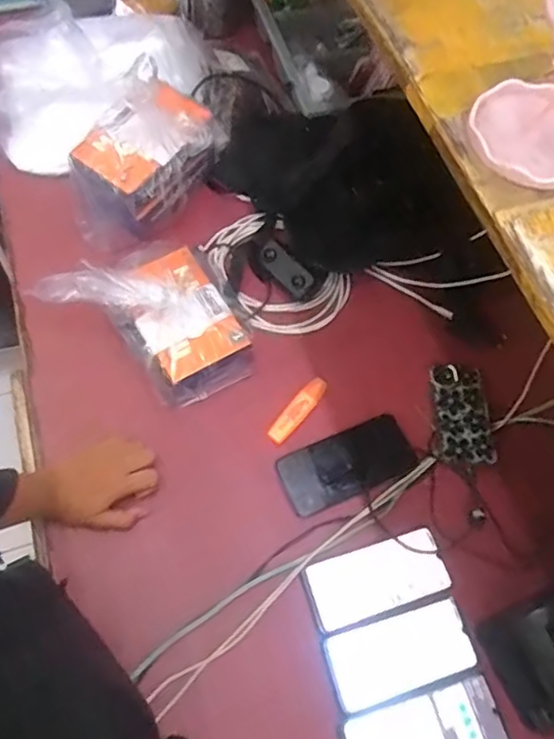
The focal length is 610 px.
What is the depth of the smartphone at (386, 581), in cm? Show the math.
Edges: (311, 604), (442, 559)
Physical size parallel to the image plane ≈ 15.9 cm
Size in the image = sqrt((442 - 311)^2 + (604 - 559)^2) = 139 px
Distance from the camera = focal length * physical size / size in the image = 610 * 15.9 / 139 = 69.8 cm
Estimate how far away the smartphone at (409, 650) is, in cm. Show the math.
Edges: (332, 683), (470, 638)
Physical size parallel to the image plane ≈ 15.7 cm
Size in the image = sqrt((470 - 332)^2 + (683 - 638)^2) = 145 px
Distance from the camera = focal length * physical size / size in the image = 610 * 15.7 / 145 = 66.0 cm
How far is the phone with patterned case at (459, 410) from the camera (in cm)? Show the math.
Edges: (452, 363), (467, 469)
Physical size parallel to the image plane ≈ 14.1 cm
Size in the image = sqrt((467 - 452)^2 + (469 - 363)^2) = 107 px
Distance from the camera = focal length * physical size / size in the image = 610 * 14.1 / 107 = 80.4 cm
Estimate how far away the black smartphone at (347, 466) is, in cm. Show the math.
Edges: (284, 493), (408, 440)
Physical size parallel to the image plane ≈ 16.9 cm
Size in the image = sqrt((408 - 284)^2 + (493 - 440)^2) = 135 px
Distance from the camera = focal length * physical size / size in the image = 610 * 16.9 / 135 = 76.4 cm
